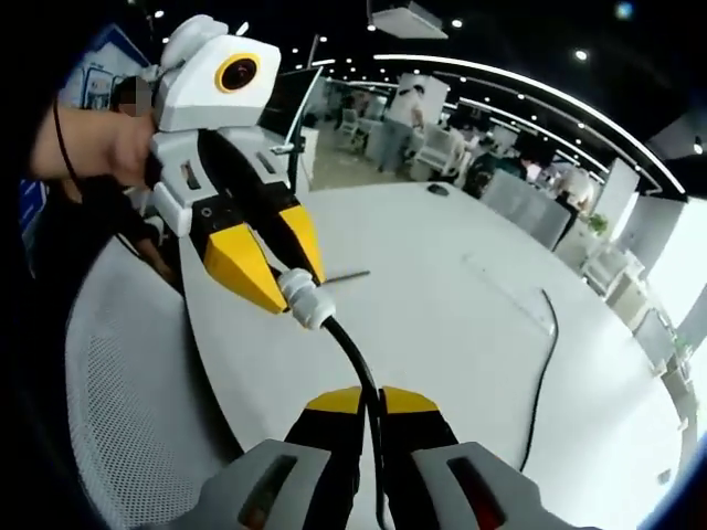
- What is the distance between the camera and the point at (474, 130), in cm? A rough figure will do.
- 282 centimetres
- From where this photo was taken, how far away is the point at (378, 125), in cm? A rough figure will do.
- 355 centimetres
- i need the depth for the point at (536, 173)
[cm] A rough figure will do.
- 241 centimetres
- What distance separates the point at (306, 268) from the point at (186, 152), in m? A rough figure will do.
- 0.11 metres
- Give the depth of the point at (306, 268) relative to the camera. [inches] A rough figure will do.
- 5 inches
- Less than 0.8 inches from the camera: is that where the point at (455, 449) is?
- no
